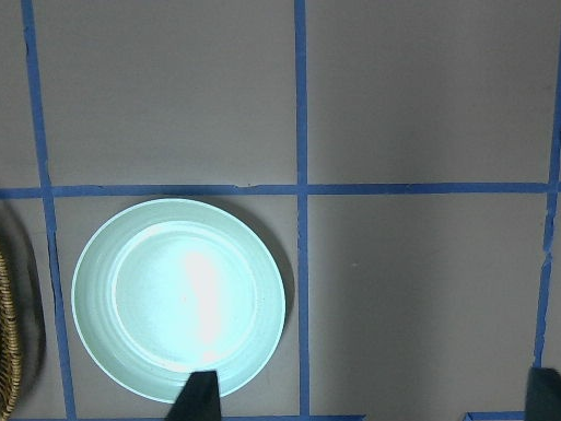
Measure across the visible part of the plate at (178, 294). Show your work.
Real span ≈ 19.8 cm
Edges: (74, 312), (282, 286)
Span in pixels = √((282 - 74)² + (312 - 286)²) = 210 px
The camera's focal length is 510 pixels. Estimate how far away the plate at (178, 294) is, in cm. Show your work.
Distance = focal length · real span / span in pixels = 510 · 19.8 / 210 = 48.1 cm
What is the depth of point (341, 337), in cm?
51.6
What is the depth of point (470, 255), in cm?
50.1
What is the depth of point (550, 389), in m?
0.131
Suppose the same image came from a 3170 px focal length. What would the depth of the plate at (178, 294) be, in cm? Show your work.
Distance = focal length · real span / span in pixels = 3170 · 19.8 / 210 = 298.9 cm
